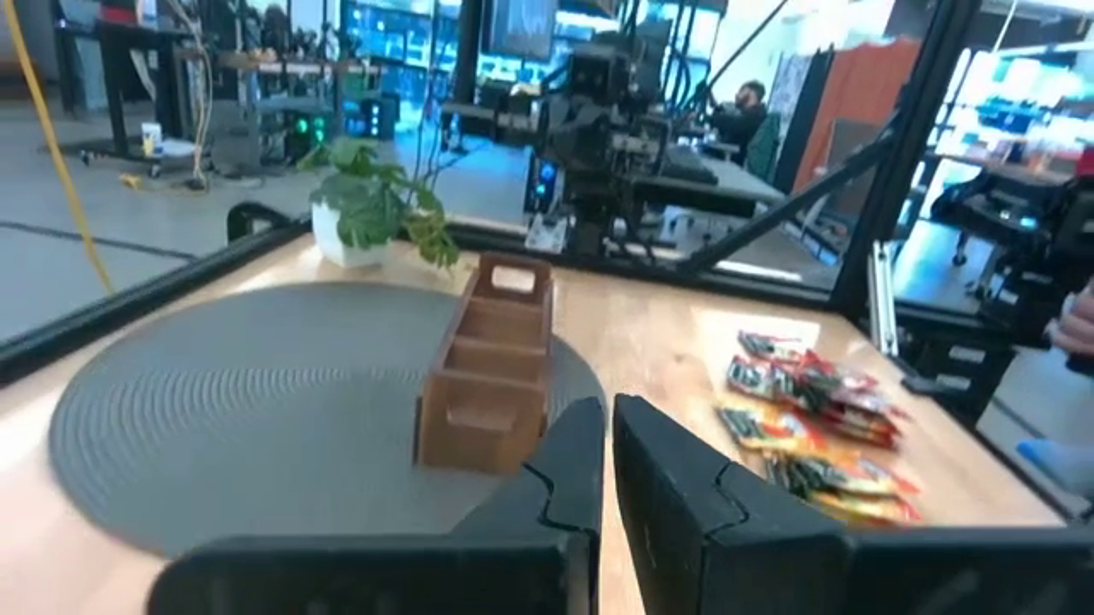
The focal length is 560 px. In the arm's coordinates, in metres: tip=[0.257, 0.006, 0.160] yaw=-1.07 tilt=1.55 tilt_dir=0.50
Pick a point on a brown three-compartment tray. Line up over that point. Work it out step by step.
Brown three-compartment tray: at (489, 357)
Spot straight below the gripper: below the image
Gap right in the image: about -0.035 m
Gap up in the image: about 0.244 m
Image right, in the arm's axes = (cos(yaw), sin(yaw)) = (cos(-1.07), sin(-1.07)) = (0.480, -0.877)
Image up, in the arm's axes = (-sin(yaw), cos(yaw)) = (0.877, 0.480)
Move = gap right * image right + gap up * image up = -0.035 * (0.480, -0.877) + 0.244 * (0.877, 0.480) = (0.197, 0.148) m
Target = tip + move = (0.257, 0.006) + (0.197, 0.148) = (0.454, 0.154) m
Distance to move = sqrt(0.197^2 + 0.148^2) = 0.246 m
Lined up before moving (within 0.02 m)? 0.246 >= 0.02, so no
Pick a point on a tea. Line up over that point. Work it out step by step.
Tea: at (814, 421)
Spot straight below the gripper: below the image
Gap right in the image: about 0.239 m
Gap up in the image: about 0.307 m
Image right, in the arm's axes = (cos(yaw), sin(yaw)) = (cos(-1.07), sin(-1.07)) = (0.480, -0.877)
Image up, in the arm's axes = (-sin(yaw), cos(yaw)) = (0.877, 0.480)
Move = gap right * image right + gap up * image up = 0.239 * (0.480, -0.877) + 0.307 * (0.877, 0.480) = (0.384, -0.062) m
Target = tip + move = (0.257, 0.006) + (0.384, -0.062) = (0.641, -0.056) m
Distance to move = sqrt(0.384^2 + (-0.062)^2) = 0.389 m
Lined up before moving (within 0.02 m)? 0.389 >= 0.02, so no
